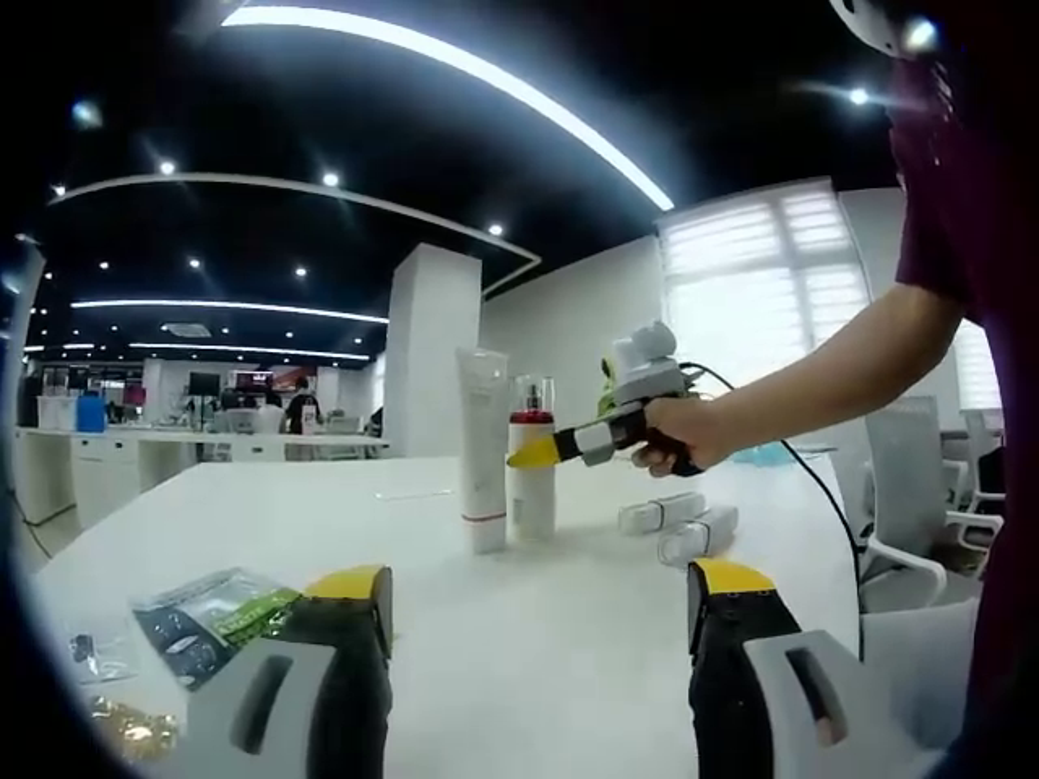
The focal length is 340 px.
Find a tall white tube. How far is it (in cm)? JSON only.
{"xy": [481, 369], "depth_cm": 30.0}
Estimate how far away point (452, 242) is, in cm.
319.3
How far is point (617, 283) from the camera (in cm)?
292.0
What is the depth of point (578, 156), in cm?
204.2
